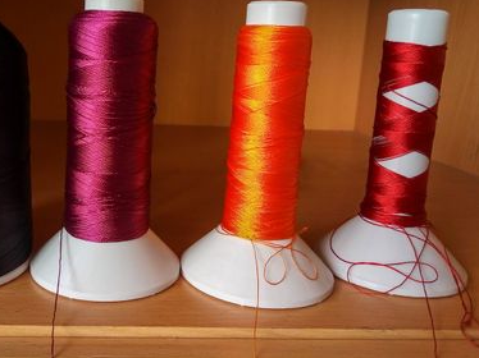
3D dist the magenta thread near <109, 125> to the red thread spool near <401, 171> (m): 0.12
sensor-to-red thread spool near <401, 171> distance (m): 0.31
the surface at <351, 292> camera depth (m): 0.29
